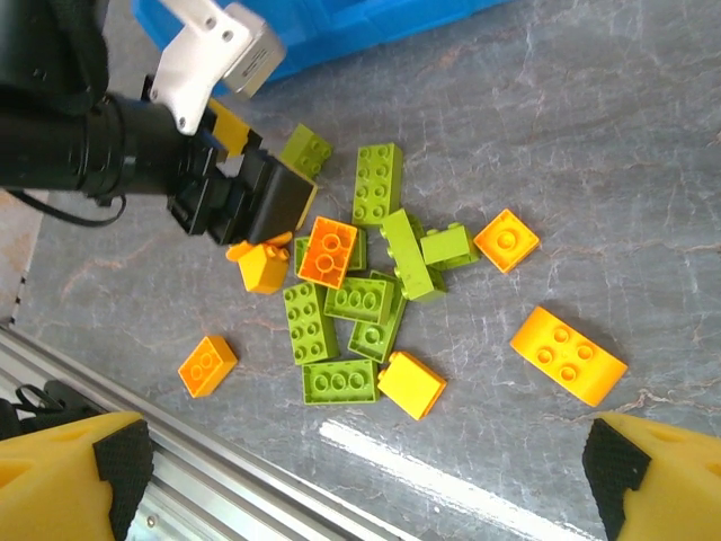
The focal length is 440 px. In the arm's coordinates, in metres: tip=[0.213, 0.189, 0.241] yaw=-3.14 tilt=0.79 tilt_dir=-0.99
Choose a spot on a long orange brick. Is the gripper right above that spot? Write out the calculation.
Long orange brick: at (567, 355)
Where the gripper would land: (531, 374)
Error right in the image ~ 0.023 m
Error up in the image ~ 0.012 m
Image right, in the arm's axes = (cos(yaw), sin(yaw)) = (cos(-3.14), sin(-3.14)) = (-1.000, -0.002)
Image up, in the arm's axes = (-sin(yaw), cos(yaw)) = (0.002, -1.000)
Move = error right * image right + error up * image up = 0.023 * (-1.000, -0.002) + 0.012 * (0.002, -1.000) = (-0.023, -0.012) m
Goal = tip + move = (0.213, 0.189) + (-0.023, -0.012) = (0.190, 0.177) m
Length of the move = sqrt((-0.023)**2 + (-0.012)**2) = 0.026 m
Lined up (within 0.02 m)? 0.026 >= 0.02, so no
